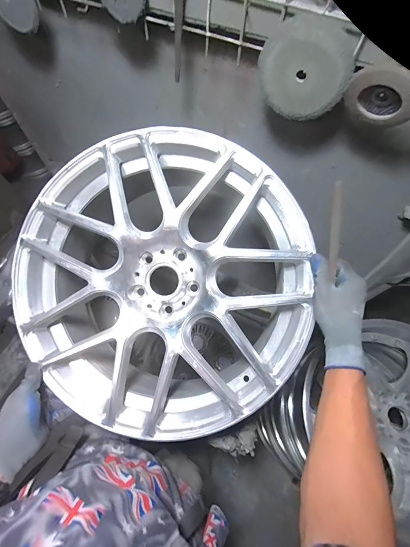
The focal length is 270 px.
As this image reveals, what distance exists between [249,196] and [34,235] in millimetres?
388

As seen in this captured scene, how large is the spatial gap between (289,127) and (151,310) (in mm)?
438

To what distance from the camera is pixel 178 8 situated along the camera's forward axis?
15.39 inches

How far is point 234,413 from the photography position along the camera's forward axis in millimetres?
447

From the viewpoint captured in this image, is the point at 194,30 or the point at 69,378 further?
the point at 69,378

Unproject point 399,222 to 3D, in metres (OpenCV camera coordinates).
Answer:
(0.405, -0.107, 0.576)

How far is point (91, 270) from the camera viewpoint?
487 millimetres

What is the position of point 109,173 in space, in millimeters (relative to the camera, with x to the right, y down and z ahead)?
(-165, -174, 474)

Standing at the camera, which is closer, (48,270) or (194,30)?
(194,30)

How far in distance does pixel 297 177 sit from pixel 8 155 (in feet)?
4.995

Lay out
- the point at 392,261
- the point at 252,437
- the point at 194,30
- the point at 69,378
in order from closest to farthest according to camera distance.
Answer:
the point at 194,30 < the point at 69,378 < the point at 252,437 < the point at 392,261

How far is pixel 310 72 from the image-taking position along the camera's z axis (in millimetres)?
381

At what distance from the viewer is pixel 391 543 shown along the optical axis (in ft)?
0.818

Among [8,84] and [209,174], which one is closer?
[209,174]

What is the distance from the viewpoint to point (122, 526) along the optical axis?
0.280 meters

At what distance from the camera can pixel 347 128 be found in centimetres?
49.3

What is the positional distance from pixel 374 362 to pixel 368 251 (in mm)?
394

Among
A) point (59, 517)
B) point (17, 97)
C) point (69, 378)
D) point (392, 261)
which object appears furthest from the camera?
point (17, 97)

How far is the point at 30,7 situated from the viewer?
1.515ft

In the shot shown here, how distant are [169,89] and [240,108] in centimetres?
15.1

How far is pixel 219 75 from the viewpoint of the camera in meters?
0.496

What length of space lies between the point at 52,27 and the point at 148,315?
0.592 meters

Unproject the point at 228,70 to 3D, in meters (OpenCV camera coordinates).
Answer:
(0.042, -0.356, 0.481)
